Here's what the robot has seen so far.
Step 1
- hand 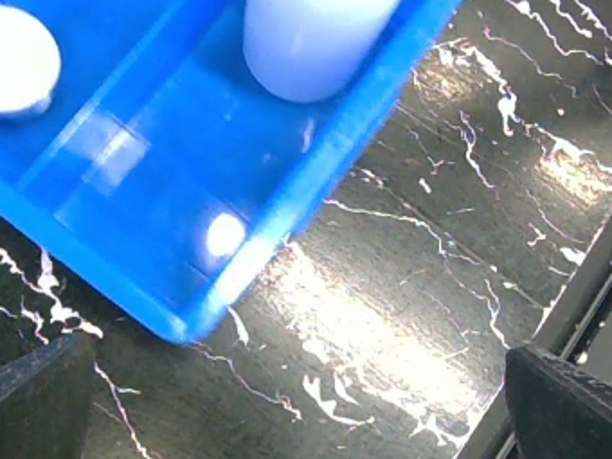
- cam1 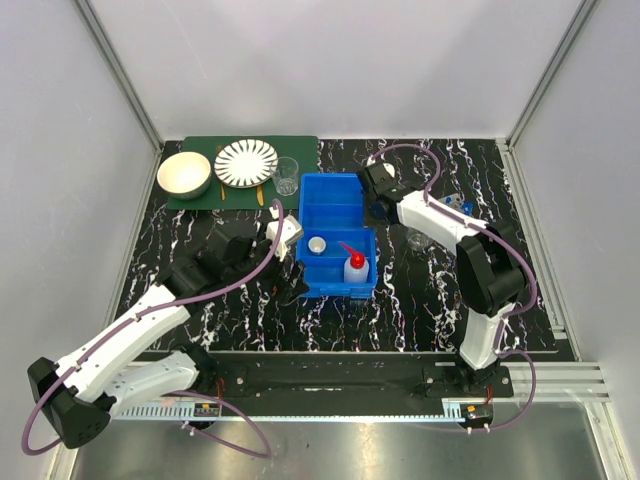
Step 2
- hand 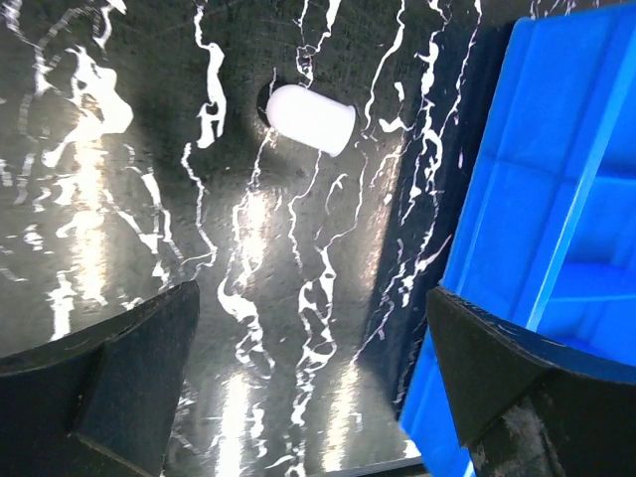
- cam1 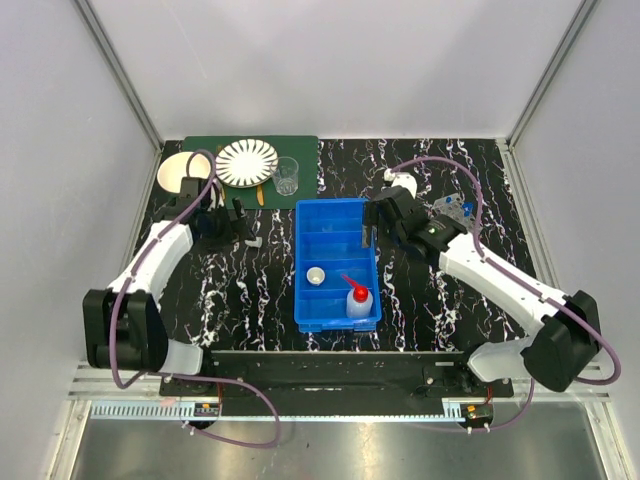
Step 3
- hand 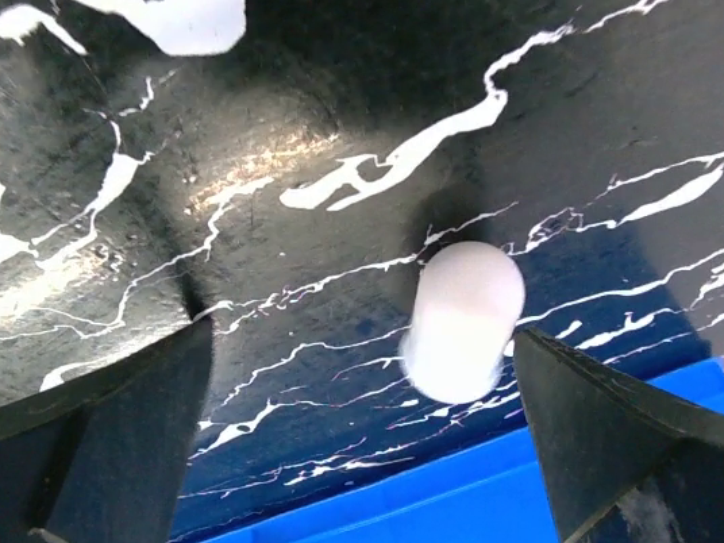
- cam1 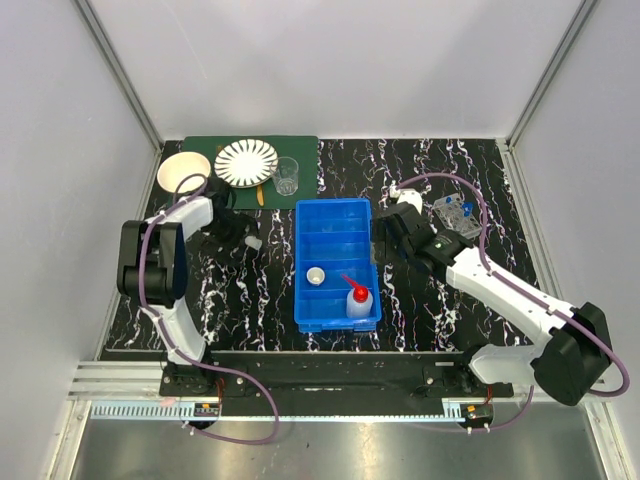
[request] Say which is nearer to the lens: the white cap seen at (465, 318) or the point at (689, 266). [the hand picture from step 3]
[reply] The white cap seen at (465, 318).
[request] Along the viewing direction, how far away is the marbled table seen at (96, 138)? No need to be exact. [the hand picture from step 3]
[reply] 4 inches.
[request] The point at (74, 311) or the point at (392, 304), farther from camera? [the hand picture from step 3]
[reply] The point at (392, 304).
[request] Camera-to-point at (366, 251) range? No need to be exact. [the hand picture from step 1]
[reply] 14 inches.
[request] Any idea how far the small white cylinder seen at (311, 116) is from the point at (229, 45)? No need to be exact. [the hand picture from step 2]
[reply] 2 inches.
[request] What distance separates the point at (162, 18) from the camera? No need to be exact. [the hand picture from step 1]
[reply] 12 inches.
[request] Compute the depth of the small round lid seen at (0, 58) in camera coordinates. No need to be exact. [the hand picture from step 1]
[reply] 12 inches.
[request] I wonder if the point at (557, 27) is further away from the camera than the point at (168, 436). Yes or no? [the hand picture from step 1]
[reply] Yes.
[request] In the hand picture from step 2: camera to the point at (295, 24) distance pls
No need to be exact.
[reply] 8 inches.
